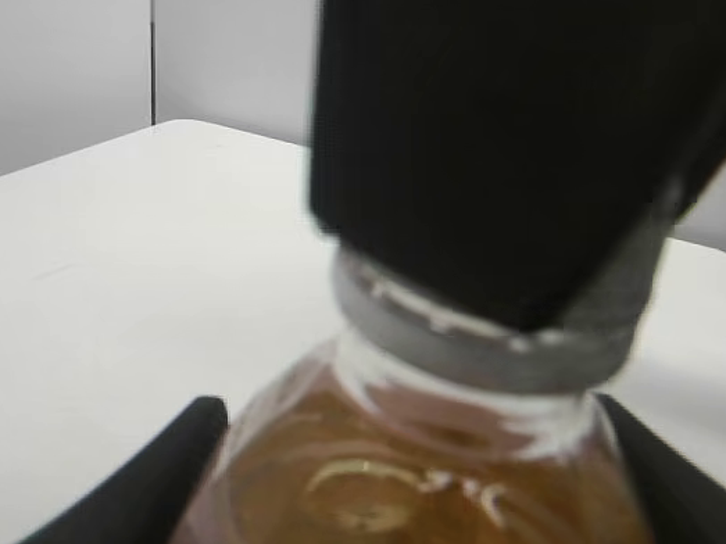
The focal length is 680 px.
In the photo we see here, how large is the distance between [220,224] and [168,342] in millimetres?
164

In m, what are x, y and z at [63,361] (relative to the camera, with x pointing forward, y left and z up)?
(0.359, 0.153, -0.045)

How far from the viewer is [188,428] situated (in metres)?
0.11

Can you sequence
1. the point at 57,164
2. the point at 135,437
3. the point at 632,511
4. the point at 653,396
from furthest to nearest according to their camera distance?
1. the point at 57,164
2. the point at 653,396
3. the point at 135,437
4. the point at 632,511

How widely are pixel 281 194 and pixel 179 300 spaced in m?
0.20

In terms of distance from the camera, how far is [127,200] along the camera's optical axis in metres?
0.55

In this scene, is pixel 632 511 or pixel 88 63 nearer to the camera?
pixel 632 511

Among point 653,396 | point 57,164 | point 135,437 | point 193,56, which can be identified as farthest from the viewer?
point 193,56

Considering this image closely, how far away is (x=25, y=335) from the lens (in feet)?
1.23

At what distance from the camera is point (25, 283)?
419mm

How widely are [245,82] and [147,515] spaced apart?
70.8 centimetres

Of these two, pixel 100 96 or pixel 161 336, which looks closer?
pixel 161 336

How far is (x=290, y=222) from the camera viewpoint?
55.0 cm

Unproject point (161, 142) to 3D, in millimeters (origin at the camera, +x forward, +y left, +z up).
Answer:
(681, 199, 129)

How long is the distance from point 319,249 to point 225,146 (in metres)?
0.23

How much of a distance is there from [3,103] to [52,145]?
2.75 inches

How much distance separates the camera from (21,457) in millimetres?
299

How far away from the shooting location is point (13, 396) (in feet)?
1.09

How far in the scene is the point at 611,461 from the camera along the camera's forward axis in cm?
10.0

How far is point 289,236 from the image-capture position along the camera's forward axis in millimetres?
527

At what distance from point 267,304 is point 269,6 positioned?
15.42 inches

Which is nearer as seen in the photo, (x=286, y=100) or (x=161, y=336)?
(x=161, y=336)

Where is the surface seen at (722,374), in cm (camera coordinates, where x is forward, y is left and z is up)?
(43.3, -22.9, -6.5)
